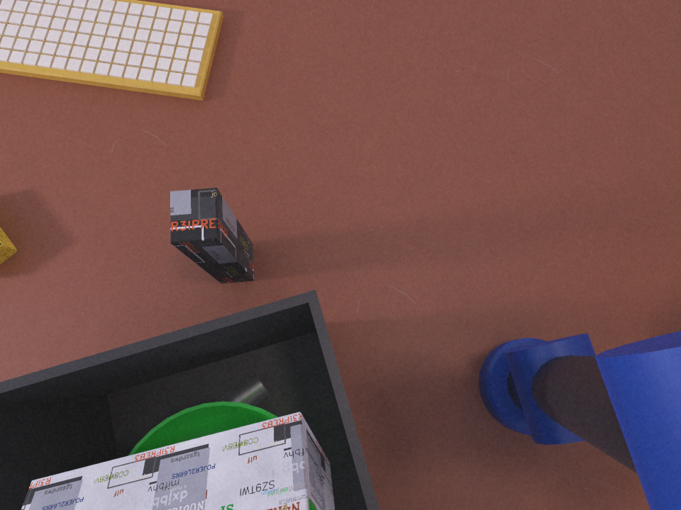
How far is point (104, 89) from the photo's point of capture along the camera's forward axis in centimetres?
63.3

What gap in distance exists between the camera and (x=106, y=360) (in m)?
0.334

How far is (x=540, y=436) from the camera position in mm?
431

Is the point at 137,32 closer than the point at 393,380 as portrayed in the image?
No

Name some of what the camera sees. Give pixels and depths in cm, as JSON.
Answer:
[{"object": "box", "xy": [211, 234], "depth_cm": 39.8}]

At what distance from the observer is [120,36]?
0.637m

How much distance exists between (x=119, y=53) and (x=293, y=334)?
434 mm

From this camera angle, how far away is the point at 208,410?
1.295ft

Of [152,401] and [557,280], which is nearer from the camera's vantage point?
[152,401]

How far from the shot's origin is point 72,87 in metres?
0.634

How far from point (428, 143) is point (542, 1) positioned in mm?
274

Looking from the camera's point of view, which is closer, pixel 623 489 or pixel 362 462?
pixel 362 462

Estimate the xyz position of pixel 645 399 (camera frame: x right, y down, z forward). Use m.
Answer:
(0.104, 0.049, 0.165)

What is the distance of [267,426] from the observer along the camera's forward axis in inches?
12.26

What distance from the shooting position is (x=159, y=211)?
592mm

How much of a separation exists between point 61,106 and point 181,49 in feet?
0.563

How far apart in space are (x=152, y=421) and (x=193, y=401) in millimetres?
48

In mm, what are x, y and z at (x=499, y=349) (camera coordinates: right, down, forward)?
(172, 102, 523)
